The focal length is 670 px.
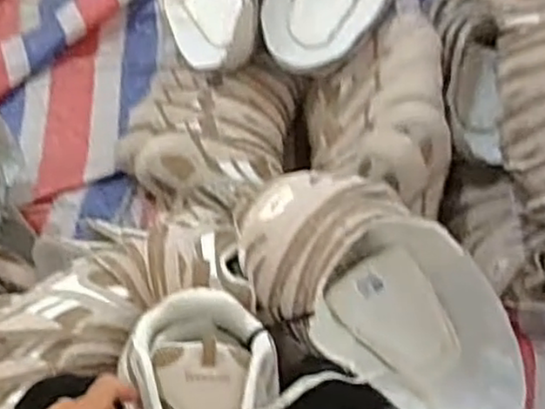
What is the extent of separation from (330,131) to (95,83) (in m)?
0.44

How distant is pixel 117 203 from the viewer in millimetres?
1028

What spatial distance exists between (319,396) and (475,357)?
165mm

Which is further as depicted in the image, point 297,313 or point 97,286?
point 97,286

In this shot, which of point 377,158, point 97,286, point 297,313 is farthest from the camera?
point 377,158

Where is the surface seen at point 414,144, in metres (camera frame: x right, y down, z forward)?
(0.161, -0.066, 0.862)

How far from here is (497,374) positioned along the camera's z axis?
2.138 ft

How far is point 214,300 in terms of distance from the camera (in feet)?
1.83

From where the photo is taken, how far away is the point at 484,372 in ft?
2.15

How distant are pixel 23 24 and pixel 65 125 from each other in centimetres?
25.2

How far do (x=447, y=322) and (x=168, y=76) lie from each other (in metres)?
0.63

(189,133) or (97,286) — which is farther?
(189,133)

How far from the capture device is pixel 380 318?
2.139 feet

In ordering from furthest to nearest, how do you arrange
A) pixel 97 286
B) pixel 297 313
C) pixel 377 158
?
1. pixel 377 158
2. pixel 97 286
3. pixel 297 313

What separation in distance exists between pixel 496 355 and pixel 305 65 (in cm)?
50.5

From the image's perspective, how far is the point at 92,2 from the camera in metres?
1.23

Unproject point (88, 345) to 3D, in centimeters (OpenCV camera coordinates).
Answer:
(-17.5, 13.3, 60.9)

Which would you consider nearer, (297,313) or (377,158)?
(297,313)

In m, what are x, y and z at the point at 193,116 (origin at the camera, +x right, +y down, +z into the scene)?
(-0.119, -0.125, 0.998)

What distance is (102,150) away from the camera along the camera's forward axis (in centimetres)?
107.6

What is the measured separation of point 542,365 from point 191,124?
57.3cm

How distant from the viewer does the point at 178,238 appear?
0.63 metres

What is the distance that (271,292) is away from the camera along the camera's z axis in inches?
23.54
